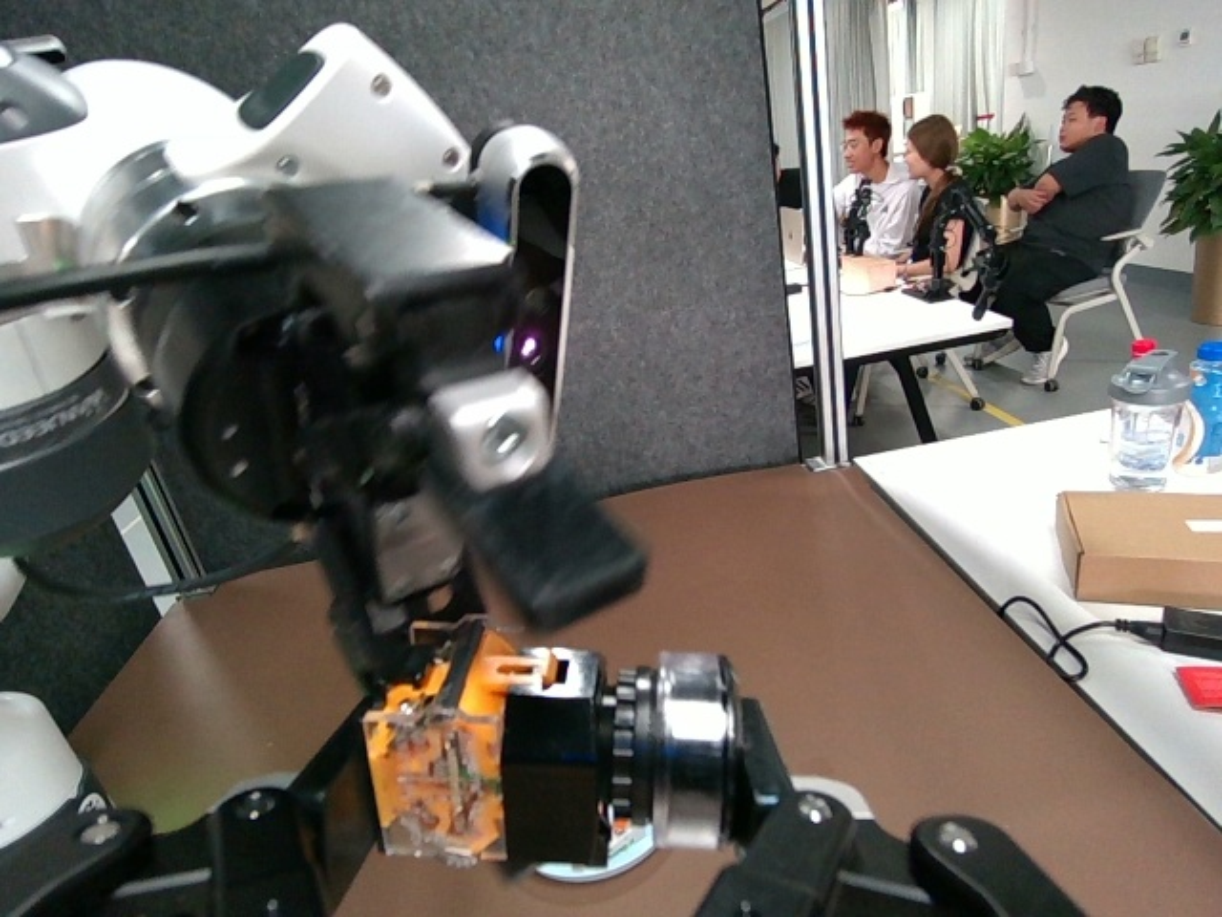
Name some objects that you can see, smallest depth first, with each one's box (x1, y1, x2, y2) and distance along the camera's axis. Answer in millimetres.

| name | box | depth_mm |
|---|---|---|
| brown cardboard box | [1058, 491, 1222, 609] | 855 |
| clear plastic water bottle | [1109, 350, 1191, 491] | 1008 |

